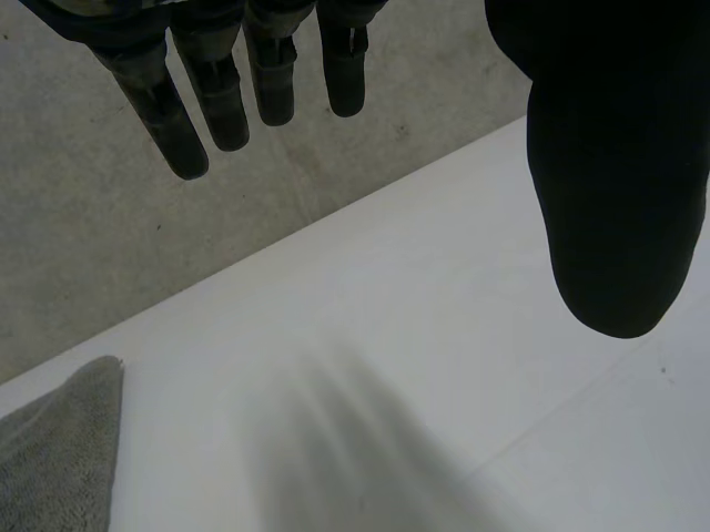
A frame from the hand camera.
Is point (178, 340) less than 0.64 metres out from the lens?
yep
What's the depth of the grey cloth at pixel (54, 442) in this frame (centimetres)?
It's roughly 34.6 centimetres from the lens.
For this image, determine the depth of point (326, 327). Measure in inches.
Roughly 15.1 inches.
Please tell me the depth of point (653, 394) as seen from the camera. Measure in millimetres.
The camera is 210 millimetres from point (653, 394).
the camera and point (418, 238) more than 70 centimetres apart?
nope
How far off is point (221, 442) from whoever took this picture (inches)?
Depth: 11.8 inches.
